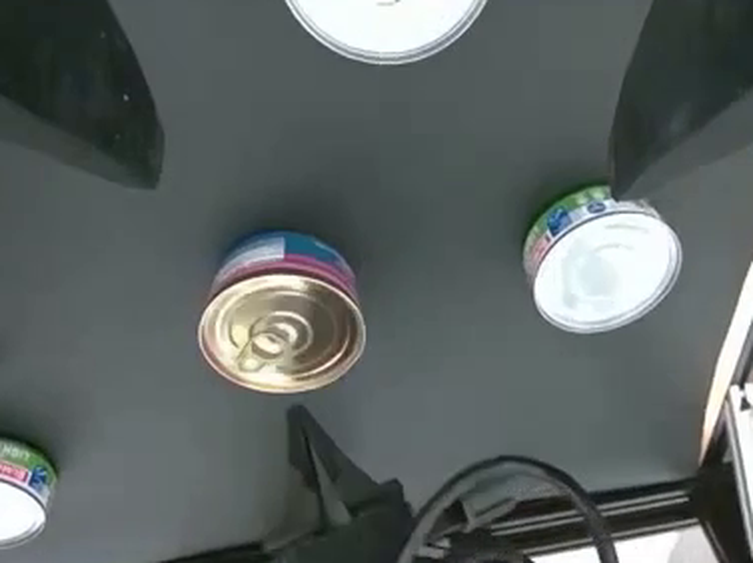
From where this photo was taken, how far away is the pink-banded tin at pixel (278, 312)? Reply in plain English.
The depth is 33.2 cm.
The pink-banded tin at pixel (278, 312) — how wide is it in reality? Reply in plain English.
The pink-banded tin at pixel (278, 312): about 7.9 cm.
